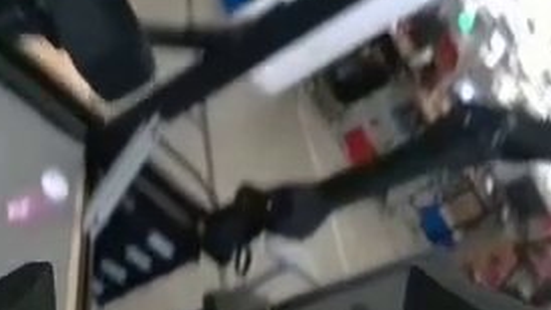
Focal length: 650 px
In the depth comparison of the point at (135, 306) and the point at (360, 63), the closer one is the point at (135, 306).
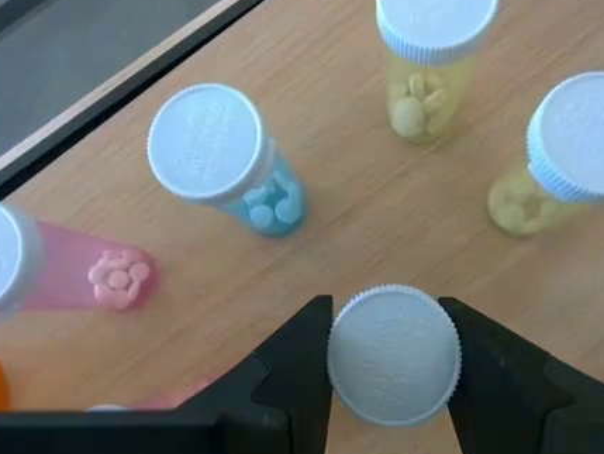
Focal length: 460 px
In the depth comparison of the point at (434, 238) and the point at (4, 17), the closer one is the point at (434, 238).
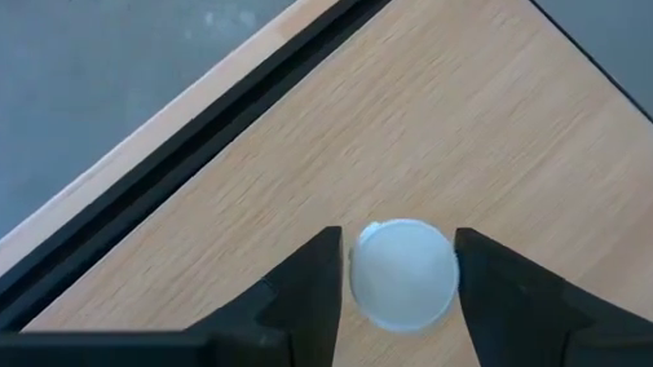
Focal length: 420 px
In the depth comparison of the point at (325, 313) and the point at (528, 79), the closer one is the point at (325, 313).
